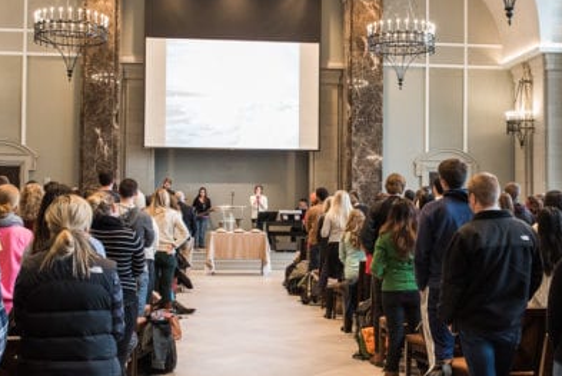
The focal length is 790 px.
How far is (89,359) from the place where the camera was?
133 inches

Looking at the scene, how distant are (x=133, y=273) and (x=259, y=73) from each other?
13.7 meters

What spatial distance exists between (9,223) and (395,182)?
3445 millimetres

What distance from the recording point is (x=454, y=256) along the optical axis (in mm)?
4386

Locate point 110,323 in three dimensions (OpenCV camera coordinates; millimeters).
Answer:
(-739, 590, 3474)

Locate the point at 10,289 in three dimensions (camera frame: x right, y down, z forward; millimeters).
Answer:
(-1611, 605, 4787)

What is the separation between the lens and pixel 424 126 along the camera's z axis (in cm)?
1900

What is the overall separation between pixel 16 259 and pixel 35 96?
14415mm

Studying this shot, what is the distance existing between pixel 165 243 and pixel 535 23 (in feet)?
36.4

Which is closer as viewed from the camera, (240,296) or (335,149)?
(240,296)

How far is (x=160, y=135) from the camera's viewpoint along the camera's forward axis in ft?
59.7

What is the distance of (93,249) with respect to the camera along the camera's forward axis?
3.55m

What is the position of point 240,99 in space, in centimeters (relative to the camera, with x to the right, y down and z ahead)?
(-92, -205, 1834)

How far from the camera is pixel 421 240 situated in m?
5.39

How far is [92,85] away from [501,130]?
9.71m

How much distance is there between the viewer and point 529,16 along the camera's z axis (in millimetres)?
17103

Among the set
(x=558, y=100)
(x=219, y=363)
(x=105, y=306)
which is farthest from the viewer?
(x=558, y=100)

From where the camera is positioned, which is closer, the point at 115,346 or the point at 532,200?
the point at 115,346

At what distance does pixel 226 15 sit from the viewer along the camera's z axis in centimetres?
1834

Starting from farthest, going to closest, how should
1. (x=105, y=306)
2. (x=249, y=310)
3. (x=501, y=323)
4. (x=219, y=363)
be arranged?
(x=249, y=310) > (x=219, y=363) > (x=501, y=323) > (x=105, y=306)

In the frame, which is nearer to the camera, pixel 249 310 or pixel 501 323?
pixel 501 323

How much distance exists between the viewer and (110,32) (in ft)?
56.9

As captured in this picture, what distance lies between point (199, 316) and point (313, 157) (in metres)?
9.41
